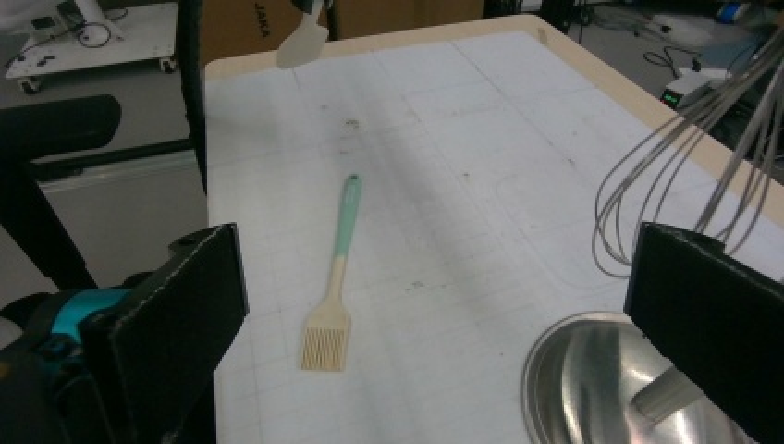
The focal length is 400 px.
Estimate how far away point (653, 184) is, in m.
0.41
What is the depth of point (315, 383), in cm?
27.6
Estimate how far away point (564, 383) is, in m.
0.27
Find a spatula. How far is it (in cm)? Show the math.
Location: (298, 50)
Endpoints: (295, 30), (321, 48)
Apparent size = sqrt((321 - 295)^2 + (48 - 30)^2) = 32 px
Real size ≈ 2.2 cm
Distance = focal length * real size / apparent size = 400 * 2.2 / 32 = 27.5 cm
